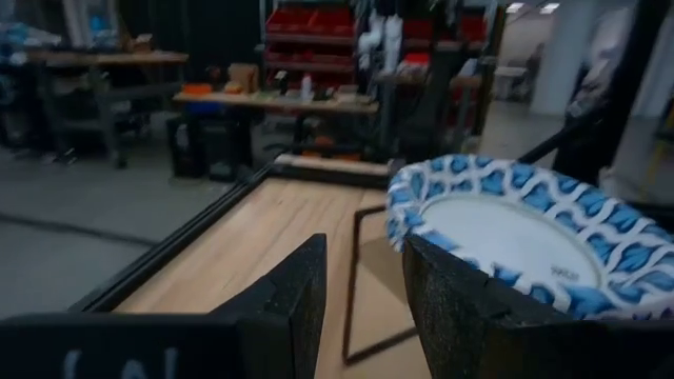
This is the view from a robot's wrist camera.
> Can you estimate how far point [326, 75] is from point [147, 225] (centimeters)? Just the number.
241
> Compute the depth of point [656, 268] in camera coordinates. (in centimeters) Just the number.
19
> What's the depth of point [396, 77] in this frame (centimeters)? Just the number.
270
> Along the viewing direction, how far away is point [326, 75] (centimeters)? Just the number.
377
> Can you tell me which is farther away, point [530, 230] or point [193, 122]?
point [193, 122]
> For this image, determine the depth of point [549, 211]. (in centimeters) Just the number.
29
